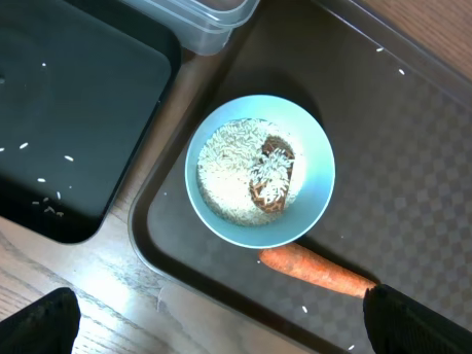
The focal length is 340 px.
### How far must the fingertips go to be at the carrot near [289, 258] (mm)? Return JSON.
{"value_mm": 201}

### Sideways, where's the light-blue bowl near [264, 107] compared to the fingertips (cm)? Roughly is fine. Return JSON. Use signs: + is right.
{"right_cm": 4}

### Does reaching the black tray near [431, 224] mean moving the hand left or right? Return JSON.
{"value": "right"}

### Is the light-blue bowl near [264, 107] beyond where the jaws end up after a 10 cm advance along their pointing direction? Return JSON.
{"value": true}

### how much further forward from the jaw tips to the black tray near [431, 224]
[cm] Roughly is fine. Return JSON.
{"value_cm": 21}

